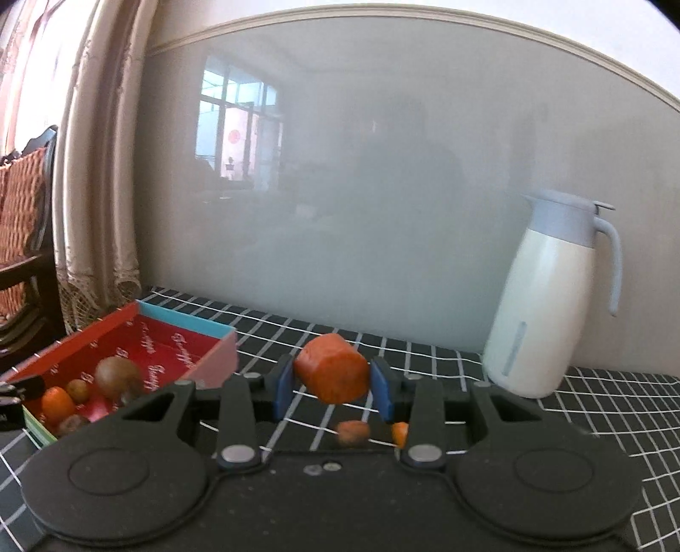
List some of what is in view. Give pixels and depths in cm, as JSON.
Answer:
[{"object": "orange carrot chunk", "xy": [332, 367], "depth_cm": 12.1}, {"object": "box", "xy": [186, 322], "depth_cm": 36.2}, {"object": "small brown fruit", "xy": [352, 432], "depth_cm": 25.5}, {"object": "grey-blue lid", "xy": [563, 218], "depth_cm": 28.3}]

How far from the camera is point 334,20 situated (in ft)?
1.233

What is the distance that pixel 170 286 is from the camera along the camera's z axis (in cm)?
60.4

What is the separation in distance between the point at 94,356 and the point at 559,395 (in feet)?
1.998

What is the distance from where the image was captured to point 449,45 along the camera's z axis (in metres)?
0.346

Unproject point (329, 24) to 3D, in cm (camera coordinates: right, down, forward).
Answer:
(-0.7, -43.0, 38.0)

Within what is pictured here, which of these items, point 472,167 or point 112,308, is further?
point 112,308

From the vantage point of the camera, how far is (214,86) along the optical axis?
461mm

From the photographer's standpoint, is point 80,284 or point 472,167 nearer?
point 472,167

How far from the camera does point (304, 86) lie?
42.4cm

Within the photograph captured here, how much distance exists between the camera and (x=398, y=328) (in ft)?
1.601

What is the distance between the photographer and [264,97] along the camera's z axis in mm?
446

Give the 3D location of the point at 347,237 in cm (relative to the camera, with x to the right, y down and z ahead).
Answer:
(2.1, -7.7, 47.4)

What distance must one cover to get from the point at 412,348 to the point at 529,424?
1.319 ft

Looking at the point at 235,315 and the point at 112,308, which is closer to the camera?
the point at 235,315

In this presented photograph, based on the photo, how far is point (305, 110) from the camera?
43.5 cm

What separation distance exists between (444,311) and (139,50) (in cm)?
76.0

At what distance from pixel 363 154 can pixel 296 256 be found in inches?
7.56
